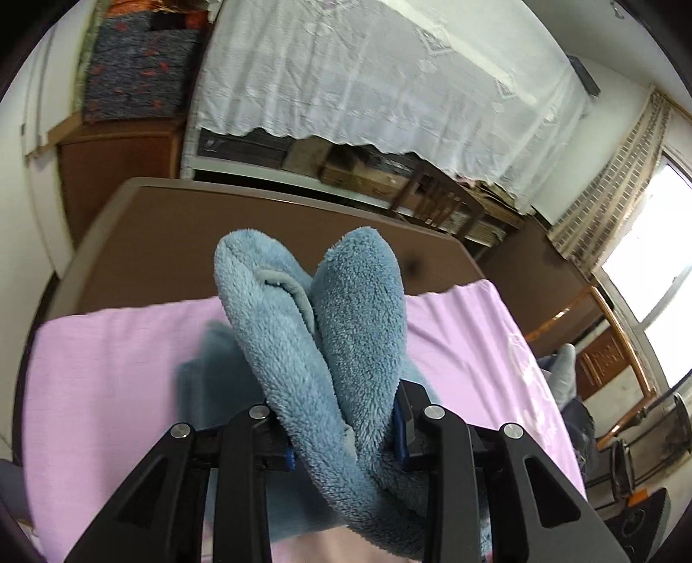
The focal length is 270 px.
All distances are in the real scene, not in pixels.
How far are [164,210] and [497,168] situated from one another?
142.4 cm

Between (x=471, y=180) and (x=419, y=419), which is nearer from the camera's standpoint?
(x=419, y=419)

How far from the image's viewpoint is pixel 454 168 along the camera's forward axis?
3.652 feet

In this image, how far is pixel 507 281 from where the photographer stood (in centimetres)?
152.1

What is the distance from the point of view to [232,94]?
64.6cm

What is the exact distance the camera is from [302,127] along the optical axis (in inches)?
32.51

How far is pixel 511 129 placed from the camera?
948 millimetres

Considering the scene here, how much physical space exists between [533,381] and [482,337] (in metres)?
0.179

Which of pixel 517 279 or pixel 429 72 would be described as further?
pixel 517 279

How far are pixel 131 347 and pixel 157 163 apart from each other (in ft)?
3.062

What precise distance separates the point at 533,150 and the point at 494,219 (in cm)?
50.8

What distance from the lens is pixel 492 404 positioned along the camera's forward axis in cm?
35.9

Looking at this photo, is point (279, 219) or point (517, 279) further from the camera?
point (517, 279)

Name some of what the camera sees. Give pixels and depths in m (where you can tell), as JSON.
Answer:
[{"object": "window", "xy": [649, 243]}, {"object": "wooden chair", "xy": [437, 204], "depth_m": 0.991}, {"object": "brown table", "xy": [182, 234], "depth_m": 0.330}, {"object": "pink sheet", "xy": [113, 373]}, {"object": "fluffy blue garment", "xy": [320, 329]}, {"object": "white lace cloth", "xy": [368, 74]}]

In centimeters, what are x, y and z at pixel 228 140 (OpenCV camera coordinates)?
(-47.9, -62.0, 87.2)

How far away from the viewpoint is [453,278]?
0.566 metres

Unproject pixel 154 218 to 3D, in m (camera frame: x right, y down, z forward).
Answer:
(-0.300, -0.117, 0.323)

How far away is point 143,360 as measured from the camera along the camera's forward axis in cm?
20.2
